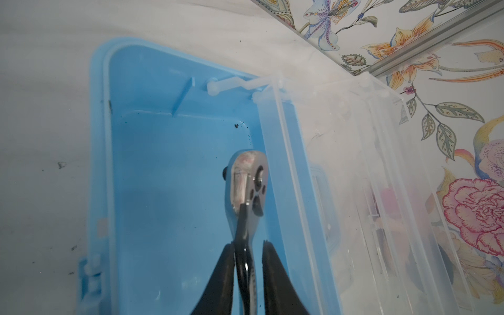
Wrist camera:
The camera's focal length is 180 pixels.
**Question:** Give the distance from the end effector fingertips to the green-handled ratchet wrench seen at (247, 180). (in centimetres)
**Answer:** about 3.8 centimetres

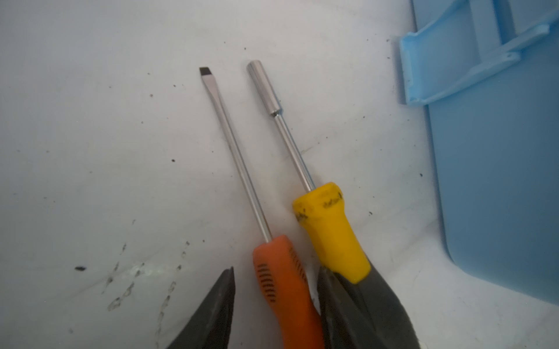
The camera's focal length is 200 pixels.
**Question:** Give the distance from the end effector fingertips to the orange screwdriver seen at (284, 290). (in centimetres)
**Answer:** about 0.8 centimetres

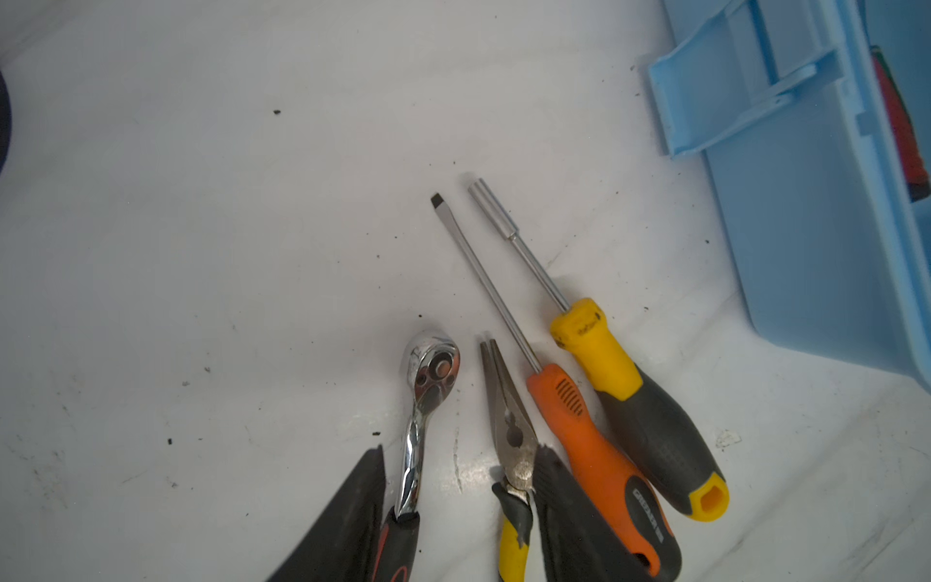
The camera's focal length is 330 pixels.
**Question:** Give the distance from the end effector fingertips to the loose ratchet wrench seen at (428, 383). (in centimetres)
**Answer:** about 6.0 centimetres

